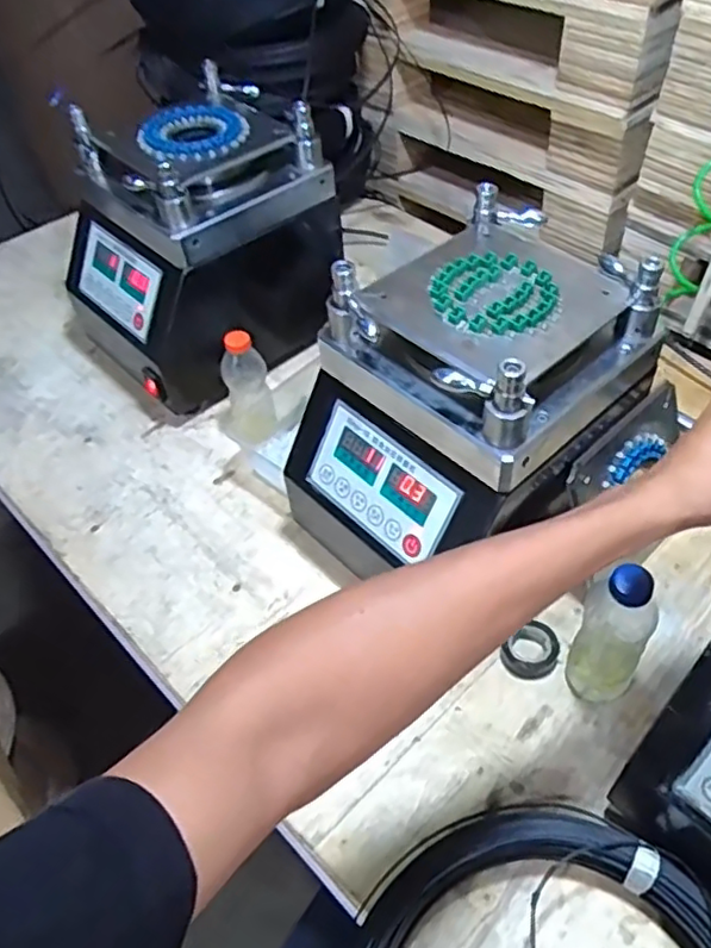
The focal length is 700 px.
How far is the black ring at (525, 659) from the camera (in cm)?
65.5
